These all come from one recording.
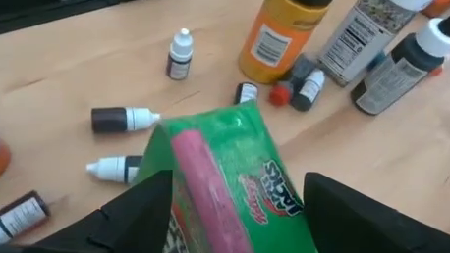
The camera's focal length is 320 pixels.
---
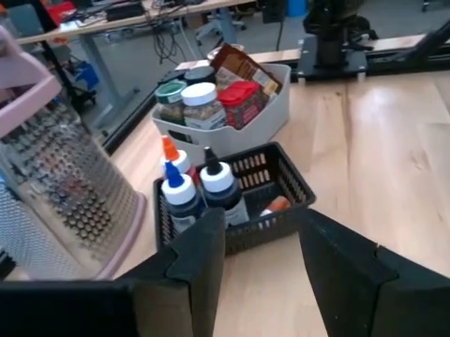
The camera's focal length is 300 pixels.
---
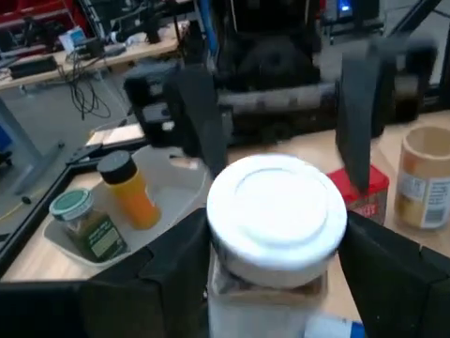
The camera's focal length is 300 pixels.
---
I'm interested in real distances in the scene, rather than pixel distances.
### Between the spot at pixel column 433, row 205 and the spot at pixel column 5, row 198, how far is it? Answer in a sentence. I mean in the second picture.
The Euclidean distance from the spot at pixel column 5, row 198 to the spot at pixel column 433, row 205 measures 40.9cm.

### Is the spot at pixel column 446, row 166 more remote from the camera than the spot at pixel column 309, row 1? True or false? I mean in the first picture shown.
true

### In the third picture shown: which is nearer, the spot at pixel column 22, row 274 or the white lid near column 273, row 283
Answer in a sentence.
For the spot at pixel column 22, row 274 versus the white lid near column 273, row 283, closer to the camera is the white lid near column 273, row 283.

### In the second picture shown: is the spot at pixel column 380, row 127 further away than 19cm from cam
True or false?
true

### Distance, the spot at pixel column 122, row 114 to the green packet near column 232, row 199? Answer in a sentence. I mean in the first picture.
A string stretched from the spot at pixel column 122, row 114 to the green packet near column 232, row 199 would measure 14.9cm.

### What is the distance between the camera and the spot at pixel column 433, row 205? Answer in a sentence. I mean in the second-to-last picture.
The distance from the camera to the spot at pixel column 433, row 205 comes out to 30.8cm.

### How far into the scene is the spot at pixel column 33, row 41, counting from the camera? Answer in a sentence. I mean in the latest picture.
The distance between the lens and the spot at pixel column 33, row 41 is 233.1cm.

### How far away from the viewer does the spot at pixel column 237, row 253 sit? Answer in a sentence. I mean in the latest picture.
The depth at the spot at pixel column 237, row 253 is 8.9cm.

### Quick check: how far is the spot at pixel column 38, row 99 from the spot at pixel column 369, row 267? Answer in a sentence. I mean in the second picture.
The distance from the spot at pixel column 38, row 99 to the spot at pixel column 369, row 267 is 30.2cm.

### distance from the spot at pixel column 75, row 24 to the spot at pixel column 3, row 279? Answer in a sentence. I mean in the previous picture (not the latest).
Taking depth into account, the spot at pixel column 75, row 24 and the spot at pixel column 3, row 279 are 225.5cm apart.

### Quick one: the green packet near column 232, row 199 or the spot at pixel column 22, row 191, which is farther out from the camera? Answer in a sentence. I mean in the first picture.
Given the spot at pixel column 22, row 191 and the green packet near column 232, row 199, the farther one from the lens is the spot at pixel column 22, row 191.

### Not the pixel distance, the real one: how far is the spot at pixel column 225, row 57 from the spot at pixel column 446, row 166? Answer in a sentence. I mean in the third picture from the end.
The spot at pixel column 225, row 57 and the spot at pixel column 446, row 166 are 23.1cm apart.

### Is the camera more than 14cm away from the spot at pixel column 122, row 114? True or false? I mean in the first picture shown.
true

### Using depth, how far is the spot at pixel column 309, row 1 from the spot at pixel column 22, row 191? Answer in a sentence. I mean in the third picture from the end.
Taking depth into account, the spot at pixel column 309, row 1 and the spot at pixel column 22, row 191 are 22.6cm apart.

